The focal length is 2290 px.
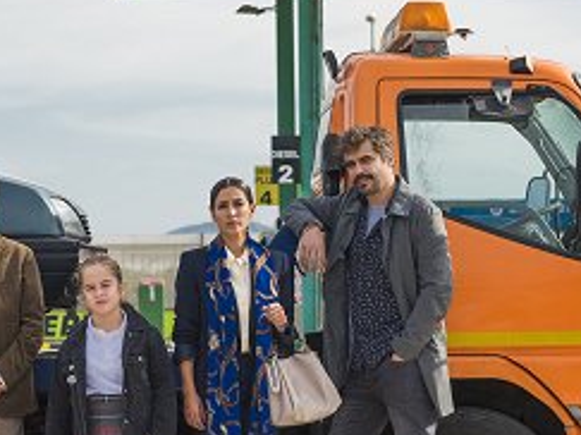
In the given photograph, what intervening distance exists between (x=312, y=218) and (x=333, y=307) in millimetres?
396

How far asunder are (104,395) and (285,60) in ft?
67.4

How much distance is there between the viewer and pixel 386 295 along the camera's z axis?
982 centimetres

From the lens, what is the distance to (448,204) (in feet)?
33.3

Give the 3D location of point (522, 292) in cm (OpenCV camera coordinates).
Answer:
(102, 33, 1014)

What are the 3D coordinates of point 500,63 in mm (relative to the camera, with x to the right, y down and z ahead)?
(940, -689, 10268)

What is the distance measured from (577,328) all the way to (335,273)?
3.69 ft

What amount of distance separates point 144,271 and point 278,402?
39.9 m

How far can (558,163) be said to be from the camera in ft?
33.4

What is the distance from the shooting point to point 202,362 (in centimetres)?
967

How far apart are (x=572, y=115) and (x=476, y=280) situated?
0.85 meters

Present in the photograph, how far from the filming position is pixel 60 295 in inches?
414

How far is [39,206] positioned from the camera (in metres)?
10.5

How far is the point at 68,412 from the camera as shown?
9.70m

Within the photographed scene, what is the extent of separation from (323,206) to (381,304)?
21.1 inches

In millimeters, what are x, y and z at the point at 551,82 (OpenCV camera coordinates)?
(1157, -600, 10216)

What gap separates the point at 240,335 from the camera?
9.57m

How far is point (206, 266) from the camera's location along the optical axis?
961cm
